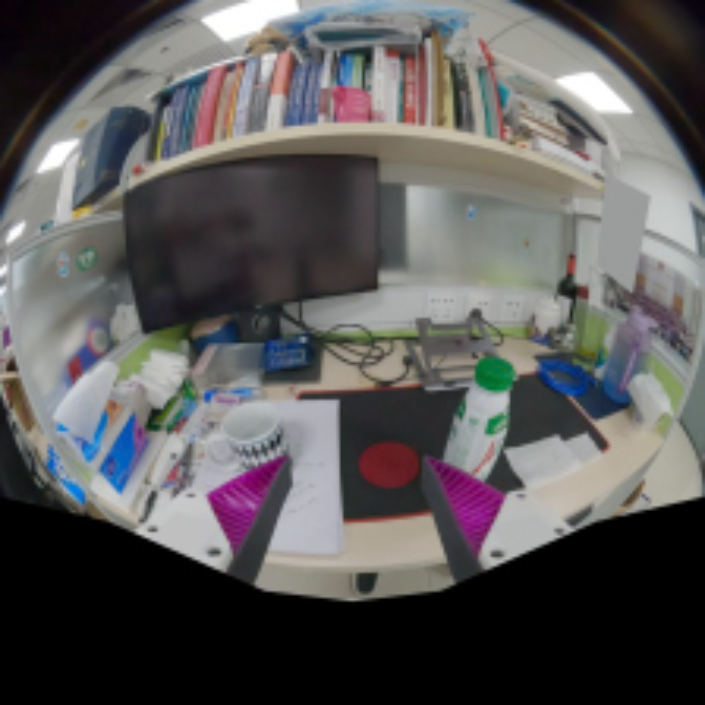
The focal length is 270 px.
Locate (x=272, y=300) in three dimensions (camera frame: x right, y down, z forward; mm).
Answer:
(-177, -109, 571)

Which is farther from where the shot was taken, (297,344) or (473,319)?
(473,319)

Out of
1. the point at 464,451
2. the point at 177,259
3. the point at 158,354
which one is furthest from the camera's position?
the point at 158,354

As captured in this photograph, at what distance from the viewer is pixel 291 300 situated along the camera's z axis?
1.927 ft

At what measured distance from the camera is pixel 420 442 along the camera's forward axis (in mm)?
416

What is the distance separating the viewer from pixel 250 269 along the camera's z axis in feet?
1.708

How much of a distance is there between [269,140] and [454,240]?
20.51 inches

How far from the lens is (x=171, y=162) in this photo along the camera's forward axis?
31.5cm

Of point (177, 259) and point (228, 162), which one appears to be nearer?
point (228, 162)

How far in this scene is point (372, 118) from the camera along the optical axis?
1.095 feet

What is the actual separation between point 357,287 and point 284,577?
1.117 meters

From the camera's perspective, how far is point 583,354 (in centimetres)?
59.5

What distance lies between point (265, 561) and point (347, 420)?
0.931 feet

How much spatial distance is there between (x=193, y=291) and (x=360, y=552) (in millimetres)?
545

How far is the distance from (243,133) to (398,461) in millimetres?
597

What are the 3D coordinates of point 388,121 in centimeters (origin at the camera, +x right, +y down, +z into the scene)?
(5.8, -38.9, 33.7)

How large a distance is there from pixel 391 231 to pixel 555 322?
1.702ft

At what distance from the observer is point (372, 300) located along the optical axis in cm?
70.8

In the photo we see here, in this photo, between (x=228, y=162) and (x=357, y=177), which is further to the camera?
(x=357, y=177)

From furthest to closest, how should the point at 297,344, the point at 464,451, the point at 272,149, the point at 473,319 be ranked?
the point at 473,319 > the point at 297,344 > the point at 272,149 > the point at 464,451

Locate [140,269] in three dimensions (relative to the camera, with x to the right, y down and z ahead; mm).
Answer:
(-439, -168, 412)

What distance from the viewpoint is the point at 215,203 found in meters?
0.426

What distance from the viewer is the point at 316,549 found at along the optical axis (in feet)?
0.833
